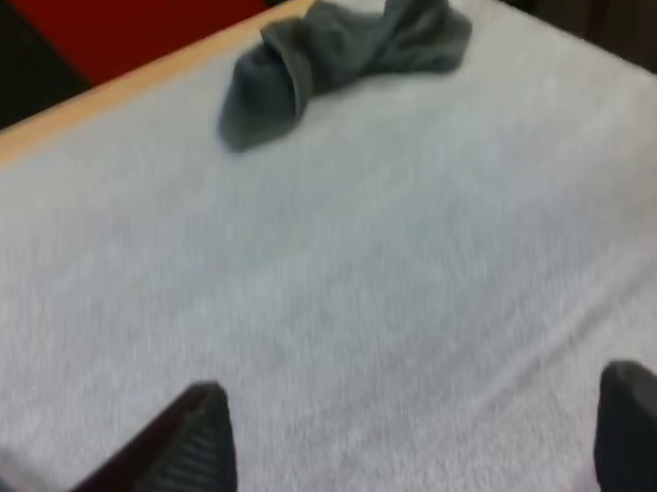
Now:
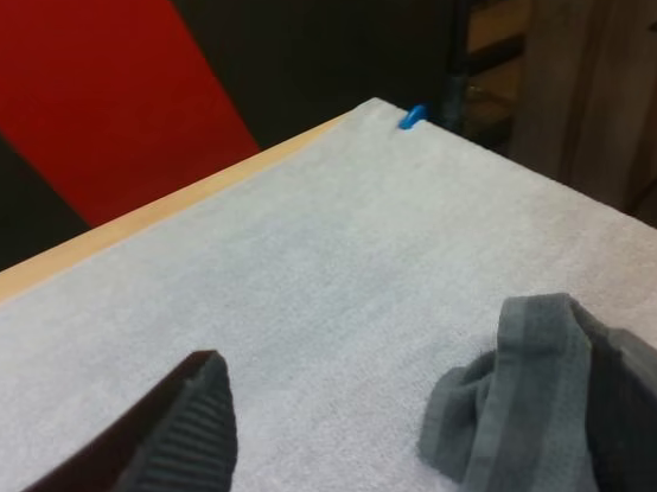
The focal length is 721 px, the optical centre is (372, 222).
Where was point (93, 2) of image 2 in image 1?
out of view
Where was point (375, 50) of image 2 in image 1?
out of view
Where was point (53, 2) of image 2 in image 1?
out of view
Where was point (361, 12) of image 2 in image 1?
out of view
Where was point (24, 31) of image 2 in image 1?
out of view
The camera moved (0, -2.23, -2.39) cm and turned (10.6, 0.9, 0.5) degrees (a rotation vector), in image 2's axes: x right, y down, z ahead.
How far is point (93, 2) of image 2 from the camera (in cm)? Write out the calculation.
In image 1: out of view, so can't triangulate
Depth ≈ 92.8 cm
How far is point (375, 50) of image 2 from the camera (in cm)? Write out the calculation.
In image 1: out of view, so can't triangulate
Depth ≈ 134.9 cm
